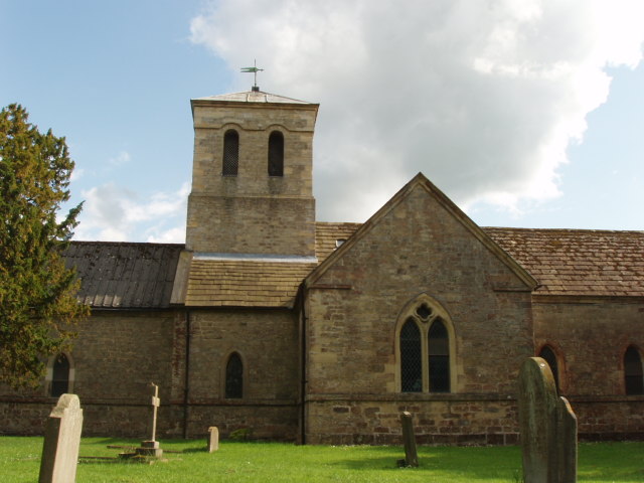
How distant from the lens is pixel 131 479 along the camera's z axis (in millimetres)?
11062

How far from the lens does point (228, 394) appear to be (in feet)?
72.1

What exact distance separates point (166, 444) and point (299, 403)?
4109mm

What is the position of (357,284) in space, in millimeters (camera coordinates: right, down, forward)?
(1039, 1243, 19609)

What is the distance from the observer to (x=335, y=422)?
61.0ft

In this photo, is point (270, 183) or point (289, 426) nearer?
point (289, 426)

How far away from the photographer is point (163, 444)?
62.4ft

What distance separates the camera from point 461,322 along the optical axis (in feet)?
64.5

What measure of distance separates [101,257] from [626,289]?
1918 cm

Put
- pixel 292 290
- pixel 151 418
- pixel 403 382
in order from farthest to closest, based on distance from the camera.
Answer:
pixel 292 290, pixel 403 382, pixel 151 418

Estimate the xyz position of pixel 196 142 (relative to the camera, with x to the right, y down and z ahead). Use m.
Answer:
(-4.87, -3.85, 26.20)

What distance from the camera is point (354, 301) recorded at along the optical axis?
64.0ft

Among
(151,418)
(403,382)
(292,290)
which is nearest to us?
(151,418)

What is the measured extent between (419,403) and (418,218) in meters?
5.39

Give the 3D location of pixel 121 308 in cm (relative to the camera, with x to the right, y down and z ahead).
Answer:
(-684, 228, 2298)

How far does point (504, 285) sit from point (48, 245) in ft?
45.5

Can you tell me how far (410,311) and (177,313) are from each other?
7.79m

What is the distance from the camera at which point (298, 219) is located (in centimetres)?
2550

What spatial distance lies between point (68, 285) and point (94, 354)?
11.4 feet

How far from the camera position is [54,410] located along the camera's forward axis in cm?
845

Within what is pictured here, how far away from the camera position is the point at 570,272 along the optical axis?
24344mm

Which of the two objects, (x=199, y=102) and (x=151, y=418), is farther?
(x=199, y=102)

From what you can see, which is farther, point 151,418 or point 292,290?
point 292,290
